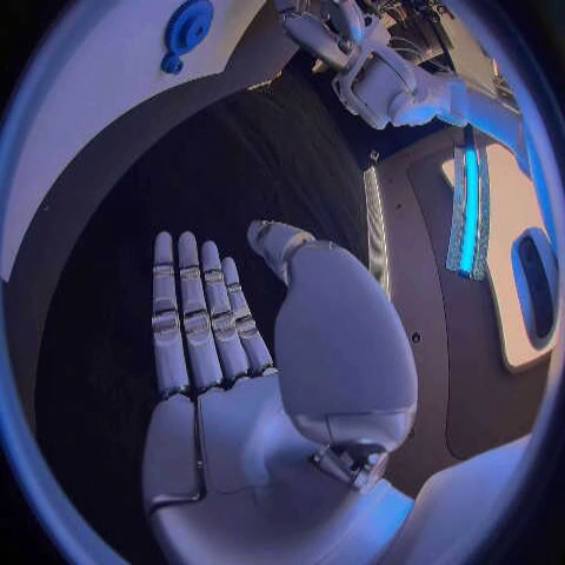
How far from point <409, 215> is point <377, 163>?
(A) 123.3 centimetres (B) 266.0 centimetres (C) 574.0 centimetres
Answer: A
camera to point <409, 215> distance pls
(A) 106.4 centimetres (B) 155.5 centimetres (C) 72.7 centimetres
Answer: B
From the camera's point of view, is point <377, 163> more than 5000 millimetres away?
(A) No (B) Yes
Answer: A
